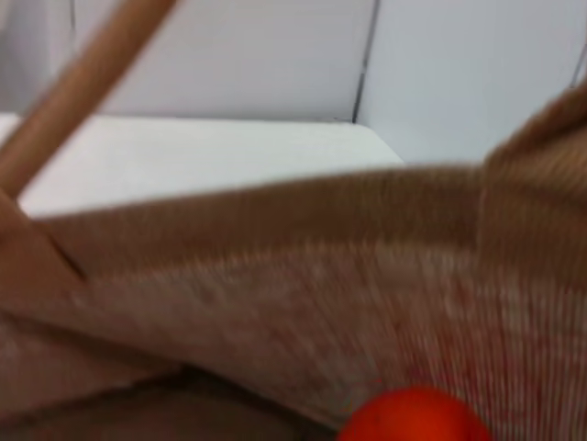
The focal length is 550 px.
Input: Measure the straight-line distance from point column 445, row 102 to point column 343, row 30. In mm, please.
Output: 191mm.
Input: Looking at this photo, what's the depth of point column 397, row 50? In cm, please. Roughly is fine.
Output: 68cm.
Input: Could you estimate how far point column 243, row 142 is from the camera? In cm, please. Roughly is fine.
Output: 66cm.
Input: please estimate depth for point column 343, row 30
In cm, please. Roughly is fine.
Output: 71cm.
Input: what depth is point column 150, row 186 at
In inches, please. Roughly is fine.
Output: 21in.
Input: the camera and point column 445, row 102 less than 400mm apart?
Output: No.
